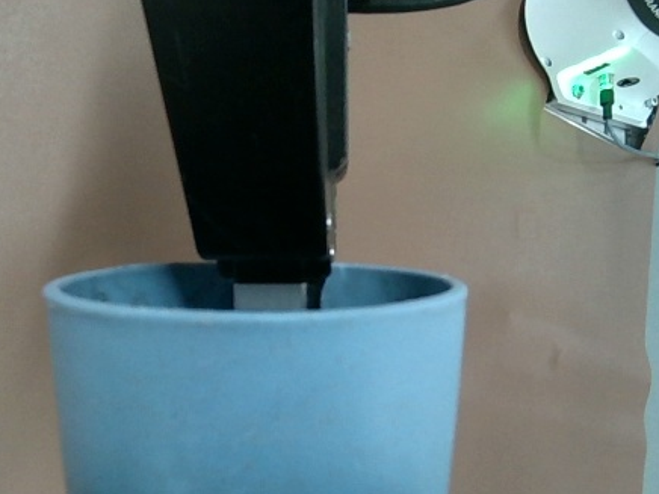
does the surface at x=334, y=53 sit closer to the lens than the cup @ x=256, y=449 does nope
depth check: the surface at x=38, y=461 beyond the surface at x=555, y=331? nope
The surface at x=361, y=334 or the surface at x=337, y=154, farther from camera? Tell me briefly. The surface at x=337, y=154 is farther.
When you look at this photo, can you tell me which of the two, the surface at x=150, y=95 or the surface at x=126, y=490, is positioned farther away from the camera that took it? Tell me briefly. My answer is the surface at x=150, y=95.
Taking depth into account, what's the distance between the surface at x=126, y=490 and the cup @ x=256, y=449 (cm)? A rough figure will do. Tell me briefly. roughly 2 cm
